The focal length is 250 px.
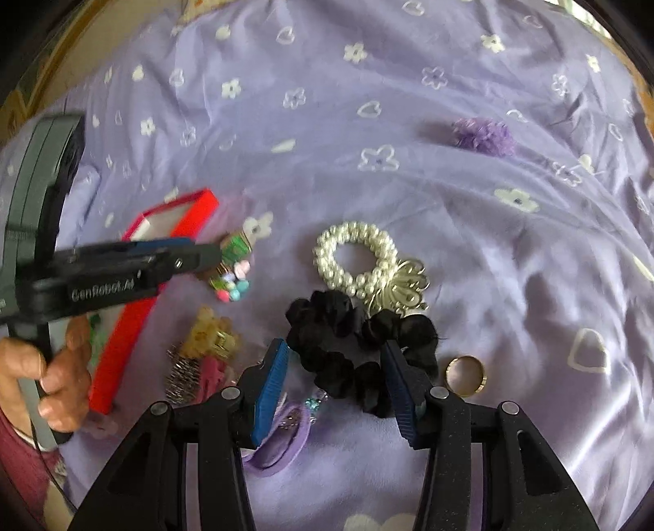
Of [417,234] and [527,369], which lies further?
[417,234]

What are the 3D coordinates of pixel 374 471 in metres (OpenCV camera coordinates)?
(0.020, 0.093, 0.094)

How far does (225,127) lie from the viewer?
0.39m

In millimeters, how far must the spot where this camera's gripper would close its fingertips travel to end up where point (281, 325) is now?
50

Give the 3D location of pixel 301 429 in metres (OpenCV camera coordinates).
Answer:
(-0.015, 0.072, 0.105)

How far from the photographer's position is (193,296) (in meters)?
0.20

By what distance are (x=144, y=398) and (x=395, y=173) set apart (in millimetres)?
299

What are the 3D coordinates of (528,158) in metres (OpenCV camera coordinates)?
(0.233, -0.144, 0.203)

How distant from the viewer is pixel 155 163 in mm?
414

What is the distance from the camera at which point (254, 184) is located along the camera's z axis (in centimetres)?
27.5

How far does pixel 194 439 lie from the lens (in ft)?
0.20

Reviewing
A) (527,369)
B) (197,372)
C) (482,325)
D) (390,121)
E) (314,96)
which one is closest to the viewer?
(527,369)

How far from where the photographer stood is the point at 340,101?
336 mm

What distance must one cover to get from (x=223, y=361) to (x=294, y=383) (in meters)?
0.05

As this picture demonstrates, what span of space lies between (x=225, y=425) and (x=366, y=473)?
7.8 cm

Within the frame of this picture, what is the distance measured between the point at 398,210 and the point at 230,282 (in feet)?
0.48

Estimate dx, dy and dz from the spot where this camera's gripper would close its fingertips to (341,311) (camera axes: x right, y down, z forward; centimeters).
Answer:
(0.4, -2.0, 0.2)

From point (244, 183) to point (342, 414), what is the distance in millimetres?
280

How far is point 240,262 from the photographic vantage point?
205 mm

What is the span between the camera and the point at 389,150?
243 millimetres

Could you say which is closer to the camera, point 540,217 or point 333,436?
point 333,436

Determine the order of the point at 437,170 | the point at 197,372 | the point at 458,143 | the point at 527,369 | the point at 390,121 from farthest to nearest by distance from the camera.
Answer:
1. the point at 390,121
2. the point at 458,143
3. the point at 437,170
4. the point at 197,372
5. the point at 527,369

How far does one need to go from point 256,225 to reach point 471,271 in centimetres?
19.1

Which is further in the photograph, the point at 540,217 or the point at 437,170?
the point at 437,170

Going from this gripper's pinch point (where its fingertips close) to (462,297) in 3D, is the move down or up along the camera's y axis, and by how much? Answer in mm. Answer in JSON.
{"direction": "up", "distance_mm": 25}

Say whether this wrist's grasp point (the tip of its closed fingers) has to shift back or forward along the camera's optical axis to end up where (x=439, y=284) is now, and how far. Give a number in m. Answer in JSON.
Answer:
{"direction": "forward", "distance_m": 0.020}

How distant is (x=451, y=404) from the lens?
6.8 cm
